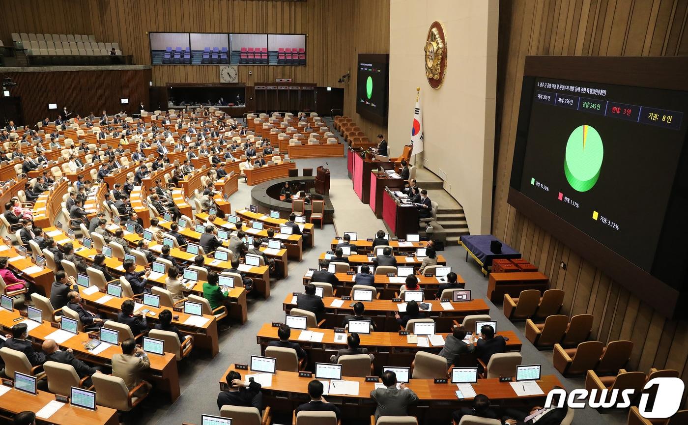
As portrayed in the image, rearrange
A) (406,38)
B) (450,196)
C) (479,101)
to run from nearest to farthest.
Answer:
1. (479,101)
2. (450,196)
3. (406,38)

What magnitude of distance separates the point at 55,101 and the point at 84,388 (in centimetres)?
2496

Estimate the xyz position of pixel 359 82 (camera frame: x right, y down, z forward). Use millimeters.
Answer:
(854, -6963, 25906)

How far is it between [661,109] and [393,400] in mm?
5103

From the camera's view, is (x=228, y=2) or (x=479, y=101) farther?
(x=228, y=2)

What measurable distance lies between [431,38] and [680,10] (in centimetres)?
953

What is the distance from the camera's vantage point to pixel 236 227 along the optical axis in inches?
448

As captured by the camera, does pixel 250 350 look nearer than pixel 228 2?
Yes

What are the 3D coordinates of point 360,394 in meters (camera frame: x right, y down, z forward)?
(0.19, 2.13, 5.66)

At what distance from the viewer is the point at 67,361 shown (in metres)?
6.02

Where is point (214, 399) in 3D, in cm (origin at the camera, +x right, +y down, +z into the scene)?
(-177, 254, 659)

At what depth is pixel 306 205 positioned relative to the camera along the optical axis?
14.9 meters

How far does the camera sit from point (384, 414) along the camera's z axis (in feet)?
17.7

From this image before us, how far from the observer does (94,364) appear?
22.2ft

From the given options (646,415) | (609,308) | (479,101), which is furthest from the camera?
(479,101)

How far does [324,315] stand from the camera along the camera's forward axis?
26.2ft

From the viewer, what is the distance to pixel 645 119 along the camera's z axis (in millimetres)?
6656

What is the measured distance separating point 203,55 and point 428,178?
22.9m

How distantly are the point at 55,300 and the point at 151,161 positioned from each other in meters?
11.8

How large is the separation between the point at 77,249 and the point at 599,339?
10.2 meters

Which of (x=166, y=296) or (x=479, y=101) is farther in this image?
(x=479, y=101)

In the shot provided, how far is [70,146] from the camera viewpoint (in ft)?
66.2

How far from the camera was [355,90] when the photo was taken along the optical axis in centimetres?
2836
